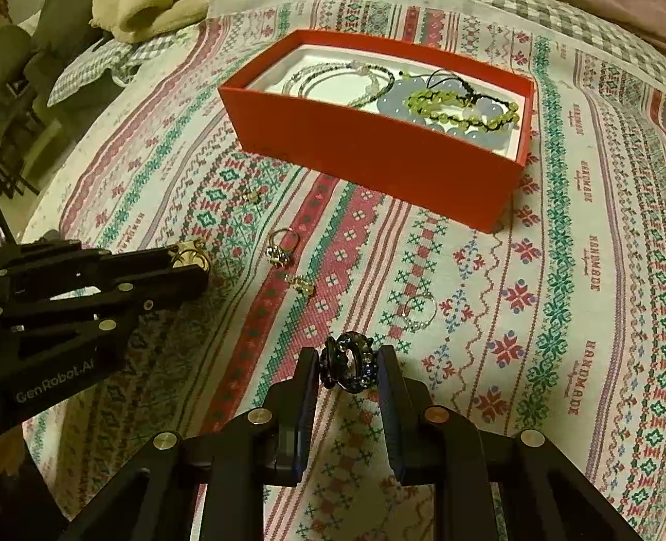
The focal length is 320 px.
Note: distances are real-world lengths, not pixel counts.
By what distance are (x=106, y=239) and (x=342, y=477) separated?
237 millimetres

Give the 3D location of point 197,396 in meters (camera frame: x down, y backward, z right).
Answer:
(0.066, -0.147, -0.072)

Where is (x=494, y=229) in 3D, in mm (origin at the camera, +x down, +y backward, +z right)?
(-24, -166, 93)

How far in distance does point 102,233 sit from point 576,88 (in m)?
0.468

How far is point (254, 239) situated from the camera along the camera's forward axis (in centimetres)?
18.3

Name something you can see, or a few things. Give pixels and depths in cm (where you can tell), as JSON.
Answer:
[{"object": "open red box", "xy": [373, 154], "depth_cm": 16.0}, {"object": "green bead bracelet", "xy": [465, 106]}, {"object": "thin silver ring", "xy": [420, 311]}, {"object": "small gold stud", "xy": [299, 283], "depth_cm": 16.9}, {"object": "dark beaded ring", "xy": [347, 360]}]

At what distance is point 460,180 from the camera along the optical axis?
144 mm

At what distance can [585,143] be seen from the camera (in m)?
0.180

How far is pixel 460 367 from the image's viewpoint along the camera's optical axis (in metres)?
0.138

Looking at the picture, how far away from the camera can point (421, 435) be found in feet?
0.227

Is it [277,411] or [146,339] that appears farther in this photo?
[146,339]

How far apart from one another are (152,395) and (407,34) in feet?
1.323

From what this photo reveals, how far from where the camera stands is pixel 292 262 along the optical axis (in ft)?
0.570

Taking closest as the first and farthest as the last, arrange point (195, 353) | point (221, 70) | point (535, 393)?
point (535, 393), point (195, 353), point (221, 70)

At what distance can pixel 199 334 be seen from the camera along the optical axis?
0.163 m

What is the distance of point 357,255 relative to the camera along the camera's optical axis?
17.1 cm

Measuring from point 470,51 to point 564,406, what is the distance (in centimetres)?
34.1

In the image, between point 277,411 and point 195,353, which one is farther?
point 195,353
